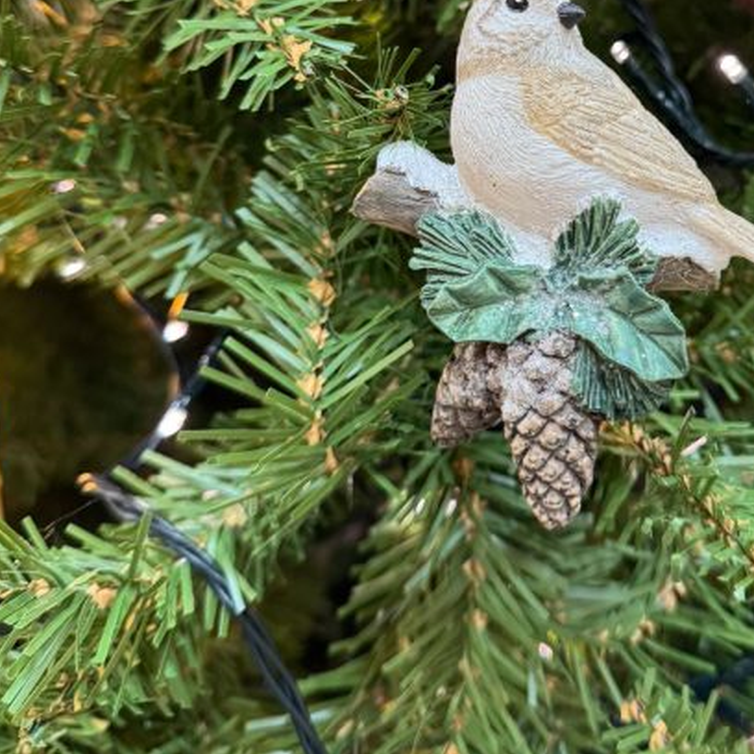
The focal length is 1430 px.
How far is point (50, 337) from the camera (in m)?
0.301
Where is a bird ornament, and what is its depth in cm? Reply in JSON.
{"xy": [555, 237], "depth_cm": 26.0}
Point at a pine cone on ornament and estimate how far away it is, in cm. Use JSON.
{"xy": [547, 427], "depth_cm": 23.9}
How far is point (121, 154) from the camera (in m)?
0.268
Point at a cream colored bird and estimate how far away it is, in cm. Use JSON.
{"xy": [573, 130], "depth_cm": 26.0}
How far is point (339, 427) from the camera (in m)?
0.248
